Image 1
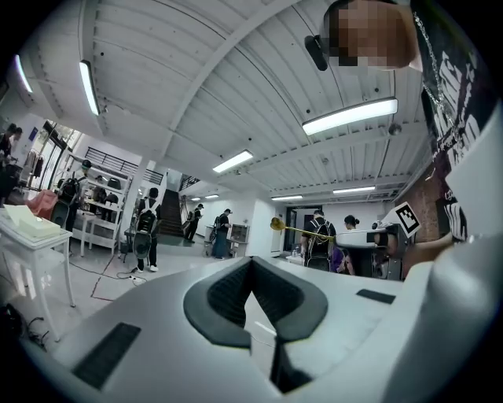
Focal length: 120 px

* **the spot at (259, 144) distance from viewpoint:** 2.34 meters
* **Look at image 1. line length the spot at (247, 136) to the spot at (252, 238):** 3.40 meters
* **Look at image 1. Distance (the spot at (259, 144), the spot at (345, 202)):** 4.34 meters
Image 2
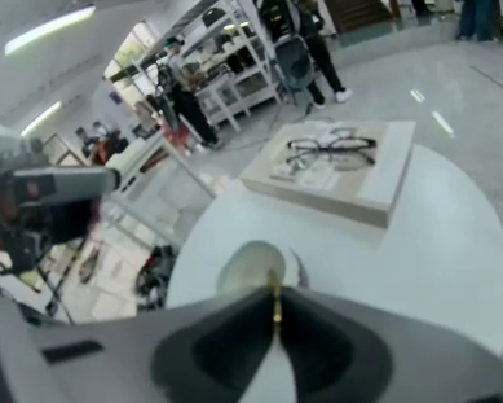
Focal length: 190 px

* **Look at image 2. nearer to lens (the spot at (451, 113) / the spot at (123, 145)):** The spot at (451, 113)
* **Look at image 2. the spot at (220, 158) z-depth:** 2.58 meters
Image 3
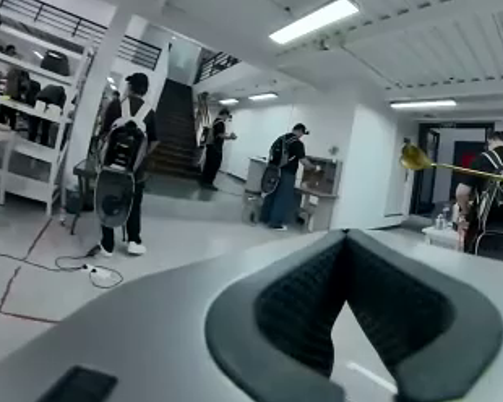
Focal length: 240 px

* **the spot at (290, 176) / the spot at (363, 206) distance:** 1.62 meters
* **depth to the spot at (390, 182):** 4.62 meters
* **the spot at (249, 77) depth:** 4.84 meters
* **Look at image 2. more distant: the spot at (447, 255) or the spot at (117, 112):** The spot at (117, 112)
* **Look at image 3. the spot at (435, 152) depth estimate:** 4.65 meters
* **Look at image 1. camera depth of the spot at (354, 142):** 1.48 meters
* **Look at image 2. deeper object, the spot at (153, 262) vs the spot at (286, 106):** The spot at (286, 106)
